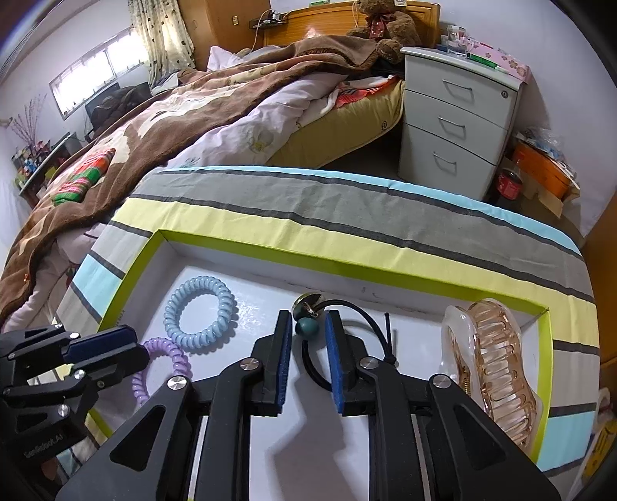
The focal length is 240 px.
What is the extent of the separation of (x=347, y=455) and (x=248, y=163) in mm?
508

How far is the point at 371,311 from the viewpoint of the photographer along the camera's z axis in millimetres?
132

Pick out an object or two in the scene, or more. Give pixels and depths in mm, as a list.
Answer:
- black elastic [349,308]: 136 mm

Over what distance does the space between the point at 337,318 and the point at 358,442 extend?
0.228 ft

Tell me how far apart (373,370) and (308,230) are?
0.403 feet

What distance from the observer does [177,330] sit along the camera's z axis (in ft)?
0.45

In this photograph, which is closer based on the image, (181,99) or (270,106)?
(270,106)

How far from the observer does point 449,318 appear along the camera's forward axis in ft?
0.31

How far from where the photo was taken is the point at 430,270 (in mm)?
145

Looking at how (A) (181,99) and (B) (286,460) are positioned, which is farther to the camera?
(A) (181,99)

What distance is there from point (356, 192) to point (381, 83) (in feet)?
2.48

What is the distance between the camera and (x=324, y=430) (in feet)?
0.33

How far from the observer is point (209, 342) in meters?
0.13

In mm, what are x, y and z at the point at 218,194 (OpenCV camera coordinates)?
(-89, -65, 221)

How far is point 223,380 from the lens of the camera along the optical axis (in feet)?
0.22

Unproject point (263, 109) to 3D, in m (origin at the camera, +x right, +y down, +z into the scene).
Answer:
(-0.099, -0.345, 0.464)

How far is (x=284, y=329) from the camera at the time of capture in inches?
3.92

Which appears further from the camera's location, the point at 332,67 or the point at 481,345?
the point at 332,67
